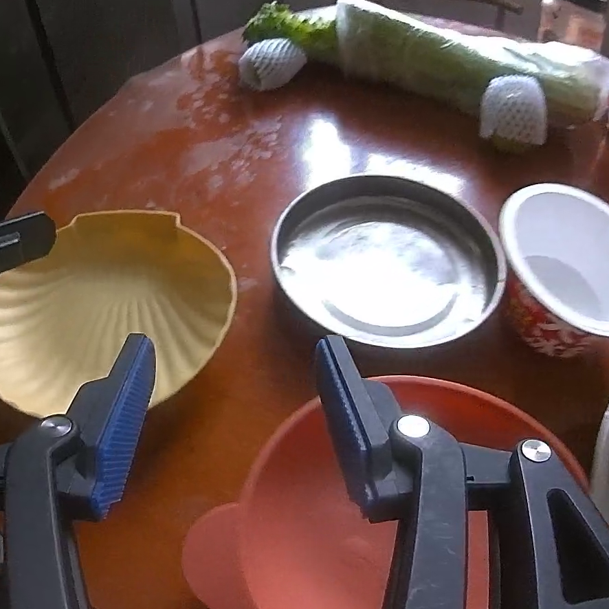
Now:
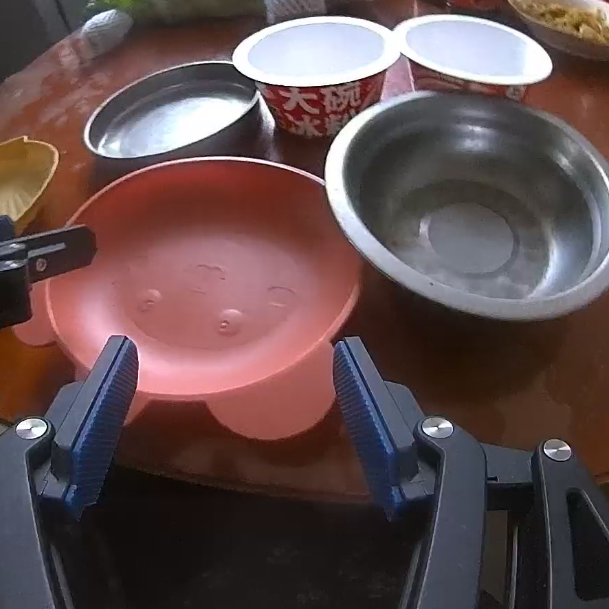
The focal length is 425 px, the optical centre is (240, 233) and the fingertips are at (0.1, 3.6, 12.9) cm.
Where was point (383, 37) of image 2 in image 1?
out of view
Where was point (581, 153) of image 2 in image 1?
out of view
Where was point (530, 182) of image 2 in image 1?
out of view
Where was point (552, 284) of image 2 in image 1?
out of view
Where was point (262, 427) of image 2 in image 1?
out of view
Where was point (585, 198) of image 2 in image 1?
out of view
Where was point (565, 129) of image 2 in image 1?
out of view
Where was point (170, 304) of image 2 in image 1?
[380, 563]
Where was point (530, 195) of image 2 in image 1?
out of view
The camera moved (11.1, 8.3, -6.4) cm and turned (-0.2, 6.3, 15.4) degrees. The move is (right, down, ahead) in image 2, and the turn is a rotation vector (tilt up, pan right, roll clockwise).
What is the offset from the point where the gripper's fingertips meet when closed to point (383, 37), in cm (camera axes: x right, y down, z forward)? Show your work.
In image 1: out of view, so can't triangulate
Estimated depth: about 24.8 cm
Right of the camera: about 9.4 cm
Down from the camera: about -13.0 cm
Offset = (right, down, depth) - fingertips = (9.4, -13.0, 24.8) - (0.1, 3.6, 12.9) = (9.3, -16.6, 11.9) cm
Between the fingers? no
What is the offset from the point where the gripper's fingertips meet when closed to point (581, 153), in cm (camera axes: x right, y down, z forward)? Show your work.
In image 1: out of view, so can't triangulate
Estimated depth: about 15.9 cm
Right of the camera: about 17.1 cm
Down from the camera: about -4.0 cm
Offset = (right, down, depth) - fingertips = (17.1, -4.0, 15.9) - (0.1, 3.6, 12.9) = (17.0, -7.6, 3.0) cm
Between the fingers? no
